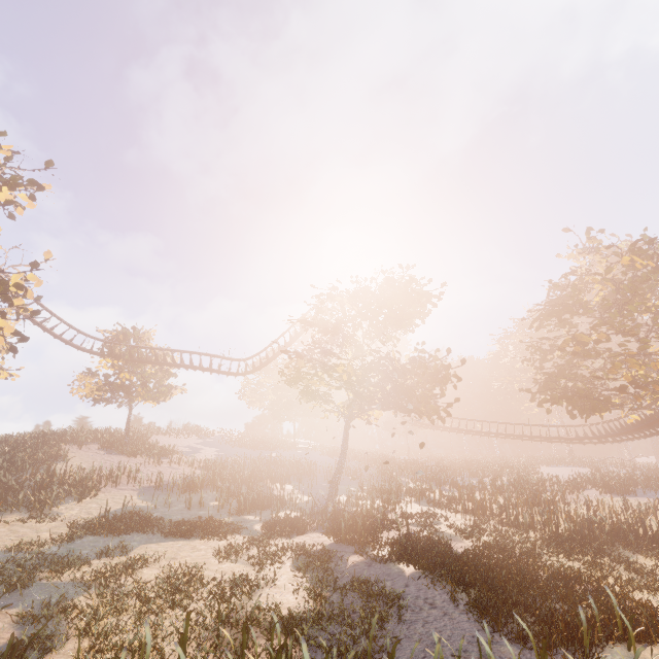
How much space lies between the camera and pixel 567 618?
812cm

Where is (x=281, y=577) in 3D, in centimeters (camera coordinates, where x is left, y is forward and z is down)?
(159, 1097, 824)

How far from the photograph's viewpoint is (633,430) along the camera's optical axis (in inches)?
1138

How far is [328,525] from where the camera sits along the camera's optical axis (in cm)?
1725

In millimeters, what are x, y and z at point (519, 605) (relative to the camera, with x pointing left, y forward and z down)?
(-5329, 9242, 7755)

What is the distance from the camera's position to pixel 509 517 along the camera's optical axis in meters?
18.1

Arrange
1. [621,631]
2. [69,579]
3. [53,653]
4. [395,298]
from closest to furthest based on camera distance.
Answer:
[53,653]
[621,631]
[69,579]
[395,298]

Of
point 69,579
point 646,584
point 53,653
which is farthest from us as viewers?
point 646,584

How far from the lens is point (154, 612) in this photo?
859 centimetres

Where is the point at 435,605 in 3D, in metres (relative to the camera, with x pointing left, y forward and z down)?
(-3.03, 9.47, 7.94)

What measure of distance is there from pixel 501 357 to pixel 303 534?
54.8 meters

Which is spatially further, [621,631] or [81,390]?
[81,390]

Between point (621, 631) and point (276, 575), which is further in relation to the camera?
point (276, 575)

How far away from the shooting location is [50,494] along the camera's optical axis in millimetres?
18812

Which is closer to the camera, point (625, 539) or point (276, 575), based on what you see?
point (276, 575)

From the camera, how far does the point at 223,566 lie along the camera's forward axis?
11938 millimetres

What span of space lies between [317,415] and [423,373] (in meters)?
38.2

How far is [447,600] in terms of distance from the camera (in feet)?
32.1

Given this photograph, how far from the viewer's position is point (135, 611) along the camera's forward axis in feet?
27.3

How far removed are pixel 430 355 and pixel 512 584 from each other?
387 inches

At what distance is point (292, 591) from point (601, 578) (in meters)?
11.5

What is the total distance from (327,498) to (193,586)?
10.4 metres

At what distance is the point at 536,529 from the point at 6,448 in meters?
38.1
